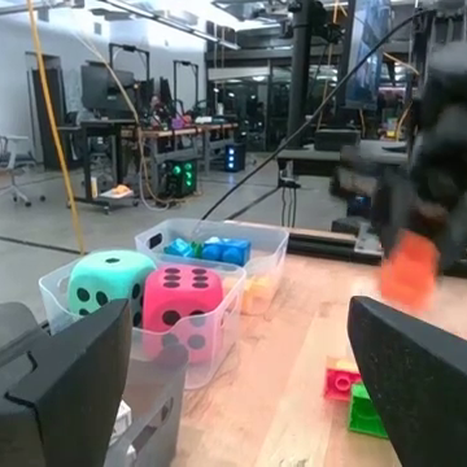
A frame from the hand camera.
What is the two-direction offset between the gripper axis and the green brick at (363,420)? 5.0 in right and 8.2 in down.
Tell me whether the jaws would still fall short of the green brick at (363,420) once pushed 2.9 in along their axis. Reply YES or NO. YES.
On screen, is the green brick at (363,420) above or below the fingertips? Below.
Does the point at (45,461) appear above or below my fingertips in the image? Below.
